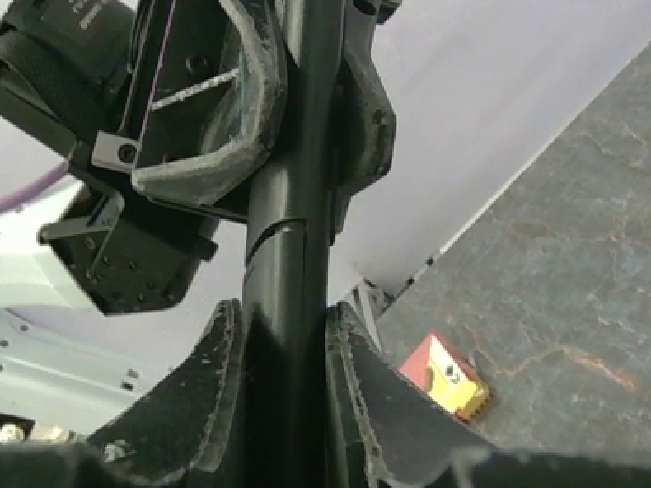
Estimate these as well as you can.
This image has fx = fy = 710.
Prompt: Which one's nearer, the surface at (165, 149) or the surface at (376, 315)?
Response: the surface at (165, 149)

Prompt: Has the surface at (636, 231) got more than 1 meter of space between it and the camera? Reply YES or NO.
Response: NO

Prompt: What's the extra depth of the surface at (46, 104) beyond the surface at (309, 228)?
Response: about 0.139 meters

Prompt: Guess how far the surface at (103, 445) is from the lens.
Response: about 0.076 meters

